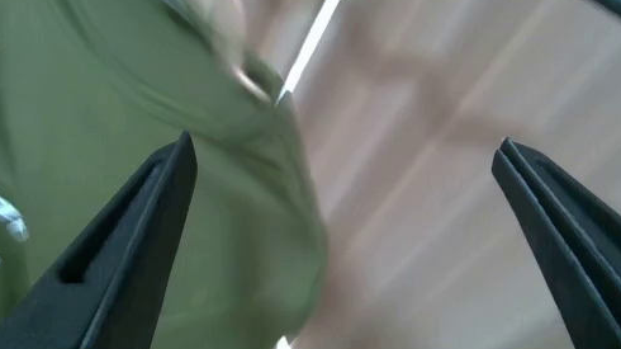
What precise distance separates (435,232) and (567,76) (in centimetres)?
35.6

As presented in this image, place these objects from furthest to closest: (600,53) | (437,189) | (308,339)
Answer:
(308,339) → (437,189) → (600,53)

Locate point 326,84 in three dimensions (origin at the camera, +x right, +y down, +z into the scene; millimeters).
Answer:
(28, -157, 719)

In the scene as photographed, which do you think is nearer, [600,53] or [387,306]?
[600,53]

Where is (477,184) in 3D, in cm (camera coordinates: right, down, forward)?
(29.0, 1.8, 70.7)

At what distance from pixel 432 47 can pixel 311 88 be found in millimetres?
220

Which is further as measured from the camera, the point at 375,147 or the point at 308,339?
the point at 308,339

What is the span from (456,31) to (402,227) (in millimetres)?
386

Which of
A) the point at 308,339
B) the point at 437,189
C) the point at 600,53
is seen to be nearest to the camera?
the point at 600,53

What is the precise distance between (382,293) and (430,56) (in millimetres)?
540

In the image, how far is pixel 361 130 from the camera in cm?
75.4

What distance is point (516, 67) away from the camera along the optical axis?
59.6 cm

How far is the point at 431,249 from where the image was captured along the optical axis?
2.666ft

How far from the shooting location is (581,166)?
62.1 centimetres

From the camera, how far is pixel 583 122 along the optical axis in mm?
592

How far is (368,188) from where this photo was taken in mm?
809

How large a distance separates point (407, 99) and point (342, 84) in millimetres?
114

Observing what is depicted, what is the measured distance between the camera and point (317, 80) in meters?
0.723

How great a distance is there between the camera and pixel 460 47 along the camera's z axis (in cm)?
61.7

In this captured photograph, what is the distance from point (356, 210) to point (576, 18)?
1.620 feet

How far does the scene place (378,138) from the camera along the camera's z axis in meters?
0.748

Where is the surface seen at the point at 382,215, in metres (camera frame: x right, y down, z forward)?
(0.144, 0.082, 0.827)
